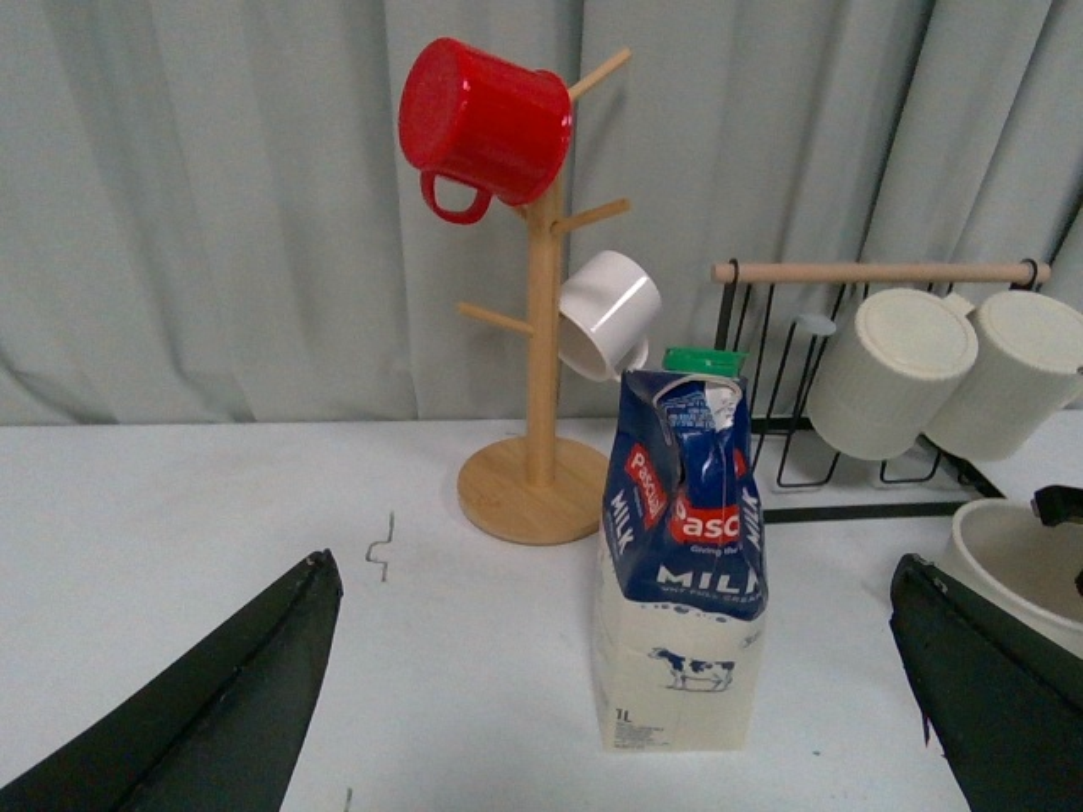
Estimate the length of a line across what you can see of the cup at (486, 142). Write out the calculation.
Physical span ≈ 8.9 cm
Endpoints: (399, 112), (559, 167)
Apparent span = √((559 − 399)² + (167 − 112)²) = 169 px
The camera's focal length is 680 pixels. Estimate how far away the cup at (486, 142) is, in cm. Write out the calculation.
Depth = focal length × physical span ÷ apparent span = 680 × 8.9 ÷ 169 = 35.8 cm
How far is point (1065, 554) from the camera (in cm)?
38.6
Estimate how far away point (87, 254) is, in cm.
48.8
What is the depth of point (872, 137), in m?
0.48
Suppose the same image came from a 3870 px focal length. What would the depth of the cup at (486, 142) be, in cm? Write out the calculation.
Depth = focal length × physical span ÷ apparent span = 3870 × 8.9 ÷ 169 = 203.8 cm
